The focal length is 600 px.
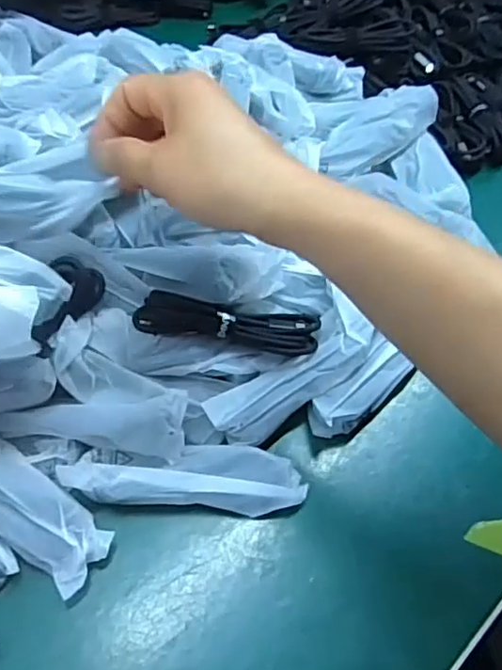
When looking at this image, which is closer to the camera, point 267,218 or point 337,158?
point 267,218

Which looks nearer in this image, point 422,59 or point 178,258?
point 178,258

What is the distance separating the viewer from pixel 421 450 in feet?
1.260

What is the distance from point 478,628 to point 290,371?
0.173 m

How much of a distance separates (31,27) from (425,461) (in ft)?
1.819

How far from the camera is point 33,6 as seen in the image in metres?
0.622

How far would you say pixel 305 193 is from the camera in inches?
10.22

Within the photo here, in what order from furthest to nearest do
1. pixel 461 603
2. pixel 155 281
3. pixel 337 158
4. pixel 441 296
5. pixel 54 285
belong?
pixel 337 158 > pixel 155 281 > pixel 461 603 > pixel 54 285 > pixel 441 296

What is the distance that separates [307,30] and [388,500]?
19.46 inches

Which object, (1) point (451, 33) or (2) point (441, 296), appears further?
(1) point (451, 33)

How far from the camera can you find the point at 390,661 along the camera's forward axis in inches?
12.53

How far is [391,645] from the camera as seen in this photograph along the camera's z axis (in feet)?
1.061

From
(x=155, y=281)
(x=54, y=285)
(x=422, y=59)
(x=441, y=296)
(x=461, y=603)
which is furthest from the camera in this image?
(x=422, y=59)

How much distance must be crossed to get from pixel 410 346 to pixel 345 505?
133mm

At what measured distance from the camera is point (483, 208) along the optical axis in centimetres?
66.3

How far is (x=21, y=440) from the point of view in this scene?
0.342m

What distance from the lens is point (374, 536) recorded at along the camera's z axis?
1.175 feet

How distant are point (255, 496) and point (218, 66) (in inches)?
13.39

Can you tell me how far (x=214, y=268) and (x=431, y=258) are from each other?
0.516 feet

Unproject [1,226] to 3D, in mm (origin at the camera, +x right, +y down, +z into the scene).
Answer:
(-134, -59, 315)

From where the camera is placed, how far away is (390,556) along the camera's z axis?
35.3cm

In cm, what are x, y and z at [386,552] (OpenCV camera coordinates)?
(7.9, 12.7, 35.4)

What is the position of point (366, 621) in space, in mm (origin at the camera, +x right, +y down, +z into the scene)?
(62, 155, 330)
